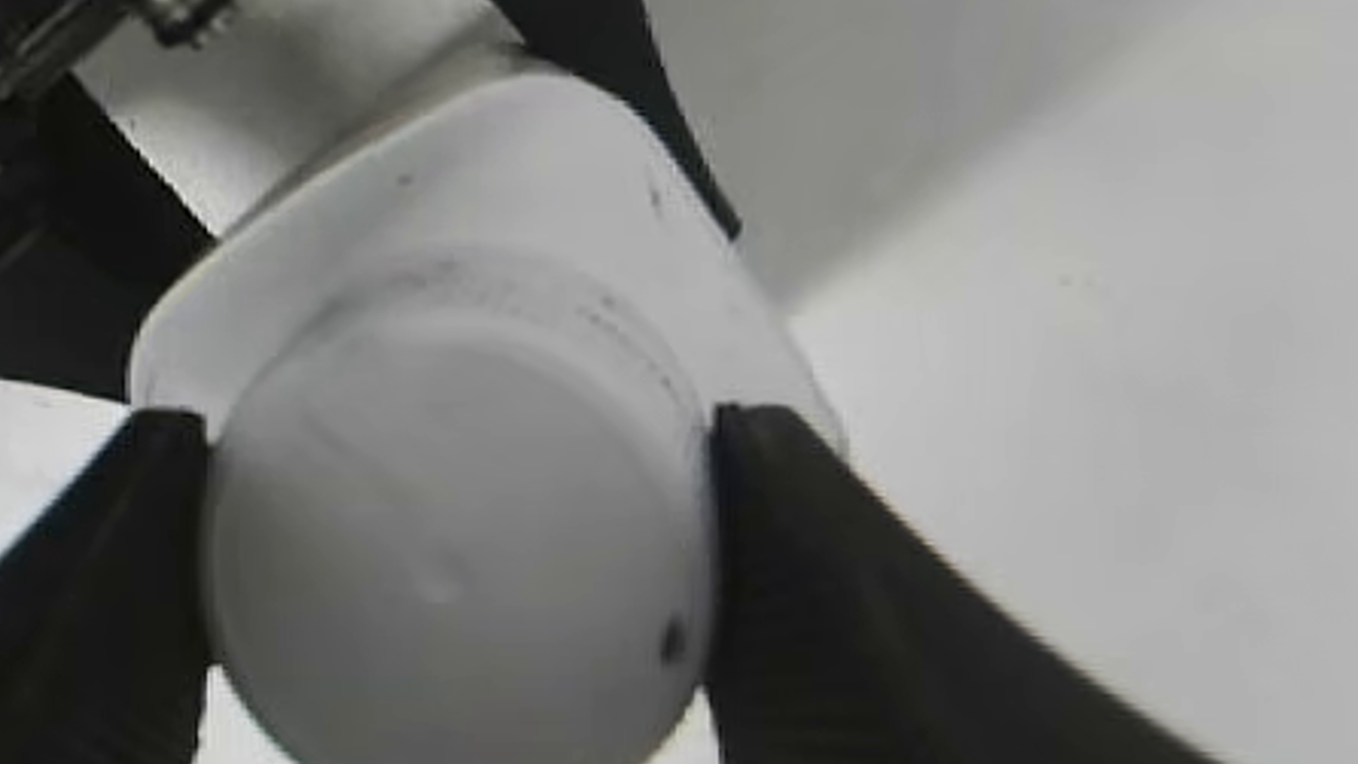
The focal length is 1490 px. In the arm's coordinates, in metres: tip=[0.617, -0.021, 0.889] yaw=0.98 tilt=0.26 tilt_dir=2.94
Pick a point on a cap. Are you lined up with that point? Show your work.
Cap: at (449, 582)
Spot straight below the gripper: (464, 519)
Offset right in the image ≈ 0.001 m
Offset up in the image ≈ 0.003 m
Image right, in the arm's axes = (cos(yaw), sin(yaw)) = (cos(0.98), sin(0.98)) = (0.557, 0.830)
Image up, in the arm's axes = (-sin(yaw), cos(yaw)) = (-0.830, 0.557)
Move = offset right × image right + offset up × image up = 0.001 × (0.557, 0.830) + 0.003 × (-0.830, 0.557) = (-0.002, 0.003) m
Goal = tip + move = (0.617, -0.021) + (-0.002, 0.003) = (0.615, -0.018) m
Distance to move = √((-0.002)² + 0.003²) = 0.004 m
Lined up (within 0.02 m)? 0.004 < 0.02, so yes
